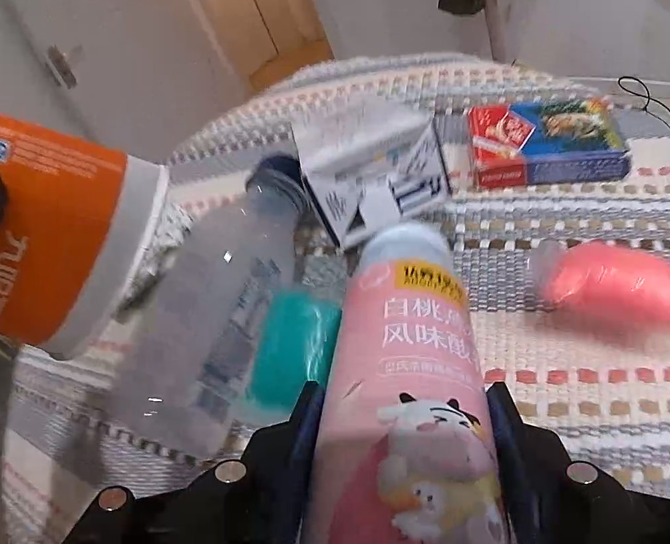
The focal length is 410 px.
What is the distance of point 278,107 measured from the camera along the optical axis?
374 mm

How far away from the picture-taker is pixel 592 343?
14.8 centimetres

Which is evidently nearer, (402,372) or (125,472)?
(402,372)

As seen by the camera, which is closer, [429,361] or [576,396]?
[429,361]

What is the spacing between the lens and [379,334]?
0.119 metres

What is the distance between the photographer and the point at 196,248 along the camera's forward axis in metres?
0.193

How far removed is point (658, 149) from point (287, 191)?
22.5cm

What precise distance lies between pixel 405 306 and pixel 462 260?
0.270 ft

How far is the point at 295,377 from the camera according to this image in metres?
0.149

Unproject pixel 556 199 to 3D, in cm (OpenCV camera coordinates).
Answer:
(11.9, -4.2, 19.9)

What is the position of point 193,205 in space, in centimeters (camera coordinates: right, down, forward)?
(-11.7, -5.5, 32.1)

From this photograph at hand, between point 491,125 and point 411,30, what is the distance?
1.558 m

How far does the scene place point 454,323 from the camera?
0.407 ft

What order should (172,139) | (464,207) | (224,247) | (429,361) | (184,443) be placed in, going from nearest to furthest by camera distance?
(429,361)
(184,443)
(224,247)
(464,207)
(172,139)

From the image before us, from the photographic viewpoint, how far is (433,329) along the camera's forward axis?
0.118 meters

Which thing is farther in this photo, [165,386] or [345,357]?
[165,386]

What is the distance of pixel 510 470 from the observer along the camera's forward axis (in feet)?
0.263

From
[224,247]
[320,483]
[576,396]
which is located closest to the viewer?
[320,483]

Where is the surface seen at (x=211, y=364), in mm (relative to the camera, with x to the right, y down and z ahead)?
(-53, 38, 165)

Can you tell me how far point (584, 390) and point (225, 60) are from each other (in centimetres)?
256.9

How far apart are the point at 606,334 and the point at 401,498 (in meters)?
0.129

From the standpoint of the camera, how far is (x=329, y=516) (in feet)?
0.252

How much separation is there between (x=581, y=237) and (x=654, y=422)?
3.94 inches
